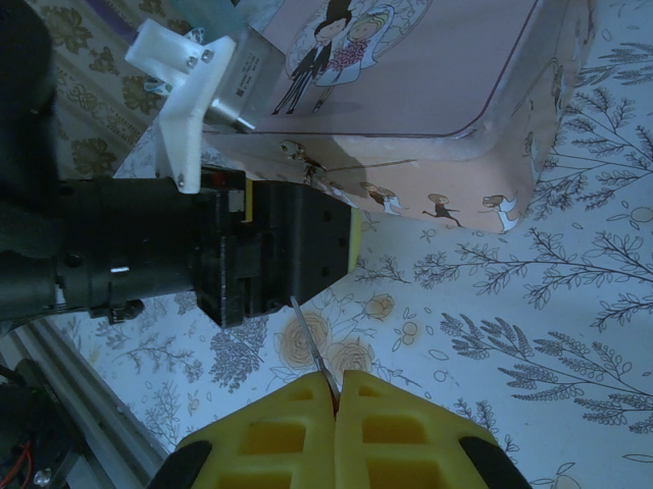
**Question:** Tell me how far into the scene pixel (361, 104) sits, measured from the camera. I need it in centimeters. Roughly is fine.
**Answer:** 22 cm.

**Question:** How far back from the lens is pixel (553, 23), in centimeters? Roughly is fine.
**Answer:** 20 cm.

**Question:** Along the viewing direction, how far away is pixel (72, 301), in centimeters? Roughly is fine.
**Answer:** 15 cm.

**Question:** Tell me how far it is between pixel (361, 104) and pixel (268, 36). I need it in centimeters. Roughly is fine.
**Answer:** 17 cm.

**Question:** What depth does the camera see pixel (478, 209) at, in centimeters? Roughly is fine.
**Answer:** 21 cm.

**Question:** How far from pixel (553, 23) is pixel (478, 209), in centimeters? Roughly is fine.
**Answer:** 10 cm.

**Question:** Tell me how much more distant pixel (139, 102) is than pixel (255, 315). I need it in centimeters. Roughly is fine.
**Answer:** 53 cm.

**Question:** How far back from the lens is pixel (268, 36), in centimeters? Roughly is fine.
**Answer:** 34 cm.

